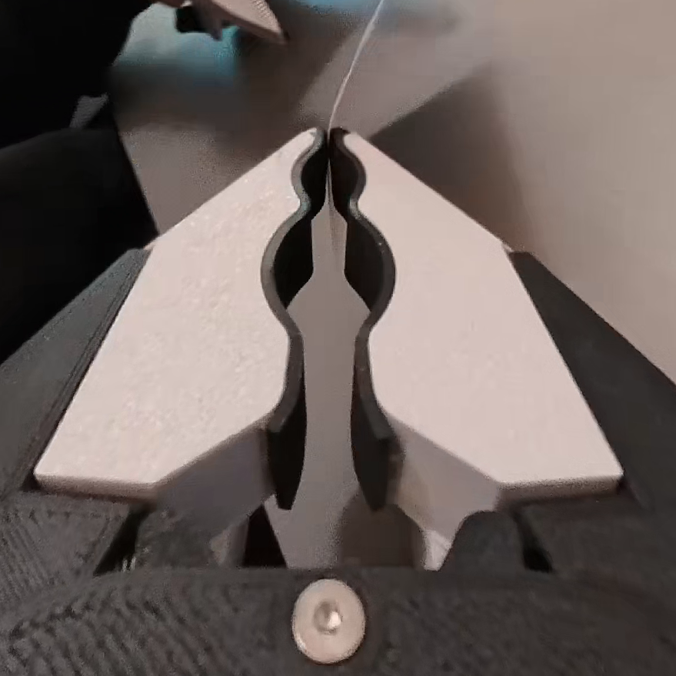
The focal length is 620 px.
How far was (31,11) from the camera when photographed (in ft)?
0.949

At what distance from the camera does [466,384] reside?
0.078 meters

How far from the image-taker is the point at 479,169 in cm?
17.2

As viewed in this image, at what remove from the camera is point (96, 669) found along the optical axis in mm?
54

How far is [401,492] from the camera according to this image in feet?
0.268

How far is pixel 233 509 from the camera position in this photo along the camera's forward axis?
80 millimetres

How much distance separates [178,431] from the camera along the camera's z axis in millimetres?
72

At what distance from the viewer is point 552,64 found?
0.168 metres

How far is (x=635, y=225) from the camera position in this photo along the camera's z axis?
140mm
